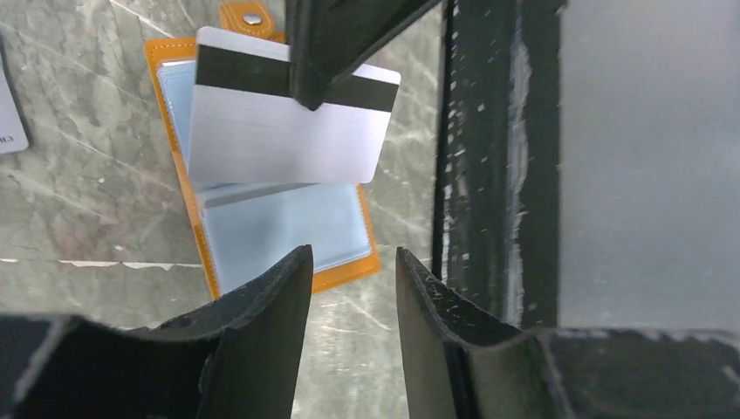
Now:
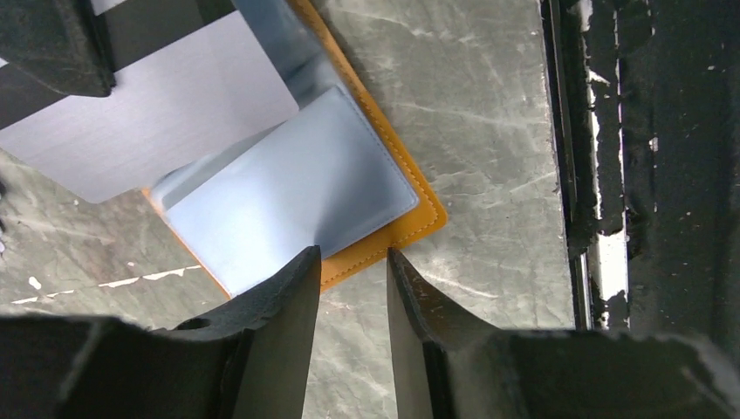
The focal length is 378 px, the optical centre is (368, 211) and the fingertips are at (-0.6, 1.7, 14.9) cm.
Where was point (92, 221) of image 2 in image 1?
[105, 200]
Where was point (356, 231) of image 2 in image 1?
[329, 262]
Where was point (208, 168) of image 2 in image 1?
[252, 192]
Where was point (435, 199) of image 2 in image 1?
[376, 255]
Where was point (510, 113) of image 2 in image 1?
[415, 223]
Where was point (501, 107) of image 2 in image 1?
[412, 219]
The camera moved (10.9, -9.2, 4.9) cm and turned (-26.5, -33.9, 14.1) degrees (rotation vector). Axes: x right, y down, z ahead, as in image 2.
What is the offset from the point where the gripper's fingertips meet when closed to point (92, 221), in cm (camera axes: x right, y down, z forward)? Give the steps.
Match in image 1: (105, 200)
Lens distortion: small
Without the rotation = (105, 200) rotated by (26.5, 33.9, -14.1) degrees = (337, 62)
Disparity in x = 337 - 92 = 245 px
Pixels from centre = 337 - 368 = -31 px
Depth = (focal length * move right - pixels from centre * move ahead) / disparity = (378 * 10.9 - (-31) * 4.9) / 245 = (4120.2 - (-151.9)) / 245 = 4272.1 / 245 = 17.4 cm
Right of the camera ≈ -12.9 cm
Down from the camera ≈ 0.4 cm
From the fingertips = (right, down, depth) - fingertips = (-12.9, 0.4, 17.4) - (-0.6, 1.7, 14.9) = (-12.3, -1.3, 2.5) cm
Between the fingers? no
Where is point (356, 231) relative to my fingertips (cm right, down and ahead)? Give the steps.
Match in image 1: (329, 262)
Lens distortion: small
Without the rotation = (329, 262) rotated by (26.5, 33.9, -14.1) degrees = (567, 50)
Disparity in x = 567 - 356 = 211 px
Pixels from centre = 567 - 368 = 199 px
Depth = (focal length * move right - pixels from centre * move ahead) / disparity = (378 * 10.9 - 199 * 4.9) / 211 = (4120.2 - 975.1) / 211 = 3145.1 / 211 = 14.9 cm
Right of the camera = (x - centre x) * depth / focal length = (356 - 368) * 14.9 / 378 = -0.5 cm
Down from the camera = (y - centre y) * depth / focal length = (231 - 211) * 14.9 / 378 = 0.8 cm
From the fingertips = (right, down, depth) - fingertips = (-0.5, 0.8, 14.9) - (-0.6, 1.7, 14.9) = (0.1, -0.9, 0.0) cm
Between the fingers? maybe
